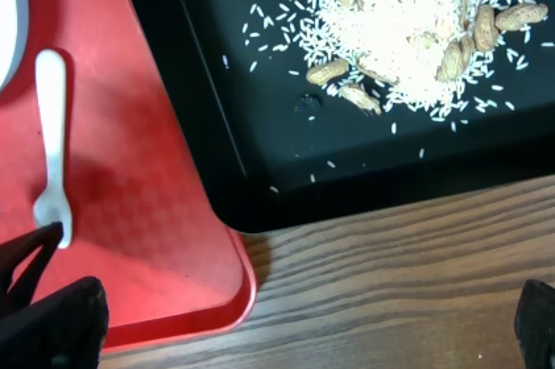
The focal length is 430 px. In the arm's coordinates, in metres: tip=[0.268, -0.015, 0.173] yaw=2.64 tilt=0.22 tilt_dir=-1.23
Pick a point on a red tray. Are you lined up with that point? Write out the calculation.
Red tray: pixel (154, 244)
Spot straight below the gripper: (360, 118)
Gap right in the image ≈ -0.152 m
Gap up in the image ≈ -0.106 m
Image right, in the arm's axes = (cos(yaw), sin(yaw)) = (cos(2.64), sin(2.64)) = (-0.877, 0.481)
Image up, in the arm's axes = (-sin(yaw), cos(yaw)) = (-0.481, -0.877)
Move = gap right × image right + gap up × image up = -0.152 × (-0.877, 0.481) + (-0.106) × (-0.481, -0.877) = (0.184, 0.020) m
New position = tip + move = (0.268, -0.015) + (0.184, 0.020) = (0.452, 0.005) m
Length of the move = √(0.184² + 0.020²) = 0.185 m
Lined up (within 0.02 m)? 0.185 ≥ 0.02, so no
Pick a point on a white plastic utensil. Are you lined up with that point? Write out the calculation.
White plastic utensil: pixel (53, 210)
Spot straight below the gripper: (360, 118)
Gap right in the image ≈ -0.231 m
Gap up in the image ≈ -0.084 m
Image right, in the arm's axes = (cos(yaw), sin(yaw)) = (cos(2.64), sin(2.64)) = (-0.877, 0.481)
Image up, in the arm's axes = (-sin(yaw), cos(yaw)) = (-0.481, -0.877)
Move = gap right × image right + gap up × image up = -0.231 × (-0.877, 0.481) + (-0.084) × (-0.481, -0.877) = (0.243, -0.037) m
New position = tip + move = (0.268, -0.015) + (0.243, -0.037) = (0.511, -0.052) m
Length of the move = √(0.243² + (-0.037)²) = 0.246 m
Lined up (within 0.02 m)? 0.246 ≥ 0.02, so no
